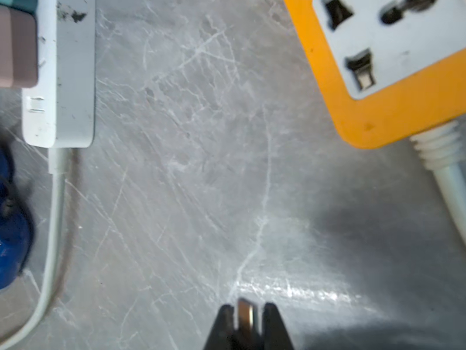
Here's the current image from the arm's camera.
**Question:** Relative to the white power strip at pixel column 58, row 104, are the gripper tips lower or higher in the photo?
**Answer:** Lower

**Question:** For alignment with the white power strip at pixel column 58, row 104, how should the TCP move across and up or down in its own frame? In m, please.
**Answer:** Left by 0.12 m / up by 0.03 m

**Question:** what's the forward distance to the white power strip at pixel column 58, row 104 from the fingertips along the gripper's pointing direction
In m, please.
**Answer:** 0.11 m

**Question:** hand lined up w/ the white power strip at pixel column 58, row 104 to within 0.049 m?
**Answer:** No

